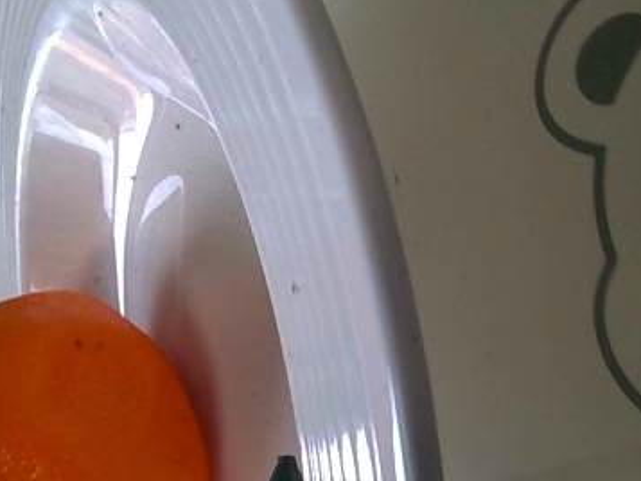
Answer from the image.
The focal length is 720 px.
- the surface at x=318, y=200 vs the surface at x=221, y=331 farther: surface at x=221, y=331
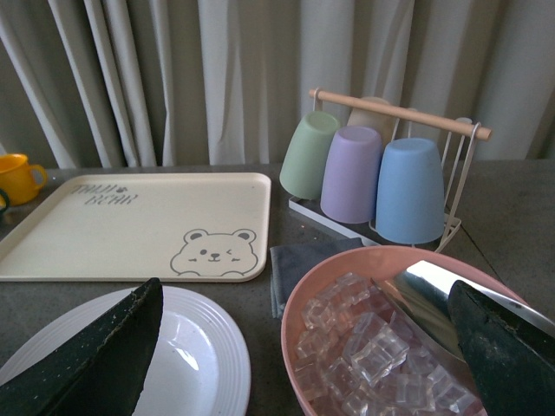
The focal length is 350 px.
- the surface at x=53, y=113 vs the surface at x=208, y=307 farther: surface at x=53, y=113
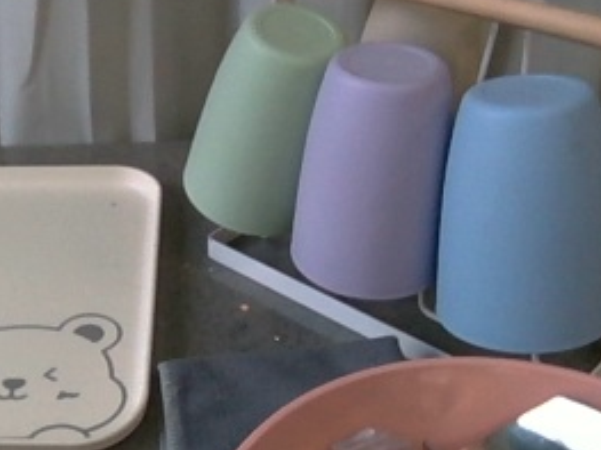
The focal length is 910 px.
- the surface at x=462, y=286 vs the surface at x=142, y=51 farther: surface at x=142, y=51
